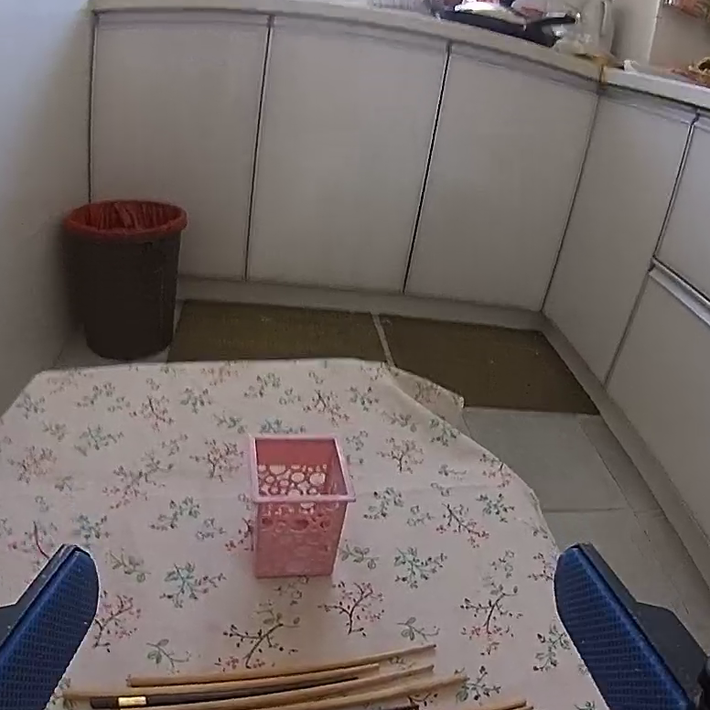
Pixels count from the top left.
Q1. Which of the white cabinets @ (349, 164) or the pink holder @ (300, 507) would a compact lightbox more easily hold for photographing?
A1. The pink holder

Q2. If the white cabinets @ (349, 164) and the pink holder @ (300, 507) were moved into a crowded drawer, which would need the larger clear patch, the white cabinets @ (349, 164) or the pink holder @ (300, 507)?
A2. The white cabinets

